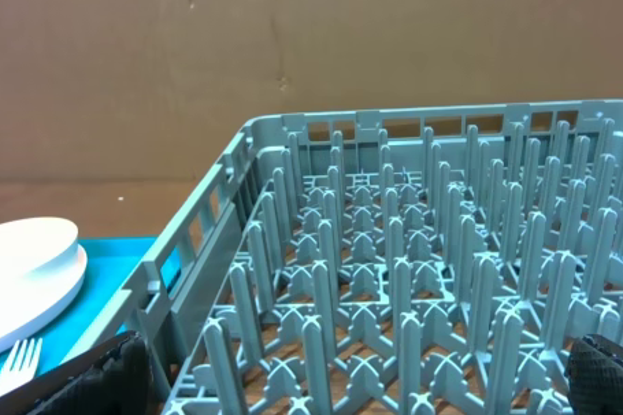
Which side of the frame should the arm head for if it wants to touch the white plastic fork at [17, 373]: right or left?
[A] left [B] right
A
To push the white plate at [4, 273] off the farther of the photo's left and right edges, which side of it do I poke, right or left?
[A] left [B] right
A
